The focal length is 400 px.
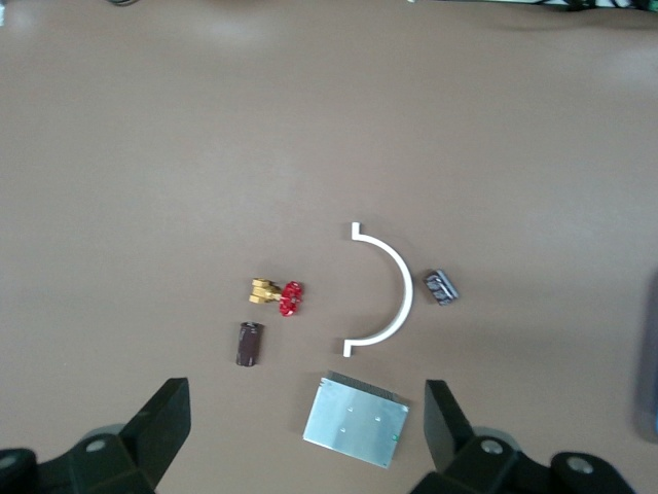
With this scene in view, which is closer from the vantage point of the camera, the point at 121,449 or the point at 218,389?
the point at 121,449

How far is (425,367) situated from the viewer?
0.602m

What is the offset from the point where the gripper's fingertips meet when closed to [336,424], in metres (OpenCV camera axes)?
(0.017, 0.189, 0.412)

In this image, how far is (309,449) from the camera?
2.034ft

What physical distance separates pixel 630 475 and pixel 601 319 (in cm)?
23.6

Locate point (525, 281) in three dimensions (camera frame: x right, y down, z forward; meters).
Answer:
(0.285, 0.044, 0.585)

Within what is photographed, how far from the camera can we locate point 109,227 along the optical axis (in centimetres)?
62.9

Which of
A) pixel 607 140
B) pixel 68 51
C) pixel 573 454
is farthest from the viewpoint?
pixel 68 51

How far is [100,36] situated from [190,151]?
9.17 inches

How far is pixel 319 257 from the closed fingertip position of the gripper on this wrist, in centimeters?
44.5

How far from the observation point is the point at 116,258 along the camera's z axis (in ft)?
2.067

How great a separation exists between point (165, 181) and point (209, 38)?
22.9 centimetres

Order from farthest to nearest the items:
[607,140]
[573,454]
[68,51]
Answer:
[68,51], [607,140], [573,454]

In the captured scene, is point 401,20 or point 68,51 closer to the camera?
point 401,20

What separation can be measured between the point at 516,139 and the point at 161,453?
0.600m

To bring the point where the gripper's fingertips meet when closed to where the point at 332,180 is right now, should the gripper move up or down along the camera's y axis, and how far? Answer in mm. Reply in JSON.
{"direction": "up", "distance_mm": 168}

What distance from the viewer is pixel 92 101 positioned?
623 mm

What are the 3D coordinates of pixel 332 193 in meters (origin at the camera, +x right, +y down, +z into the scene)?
(0.000, -0.086, 0.601)

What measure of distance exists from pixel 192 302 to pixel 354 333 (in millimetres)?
257

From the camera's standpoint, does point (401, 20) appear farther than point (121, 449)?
Yes

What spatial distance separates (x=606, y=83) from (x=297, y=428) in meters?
0.685

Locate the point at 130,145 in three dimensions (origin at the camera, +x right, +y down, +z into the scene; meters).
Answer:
(-0.317, -0.166, 0.621)

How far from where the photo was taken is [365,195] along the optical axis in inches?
23.51

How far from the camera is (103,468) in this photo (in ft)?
0.311

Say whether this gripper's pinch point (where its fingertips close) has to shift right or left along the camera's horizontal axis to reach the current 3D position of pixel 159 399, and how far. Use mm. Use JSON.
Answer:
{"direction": "left", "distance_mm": 47}

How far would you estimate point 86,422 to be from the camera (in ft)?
2.115

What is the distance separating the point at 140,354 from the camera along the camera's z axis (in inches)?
24.96
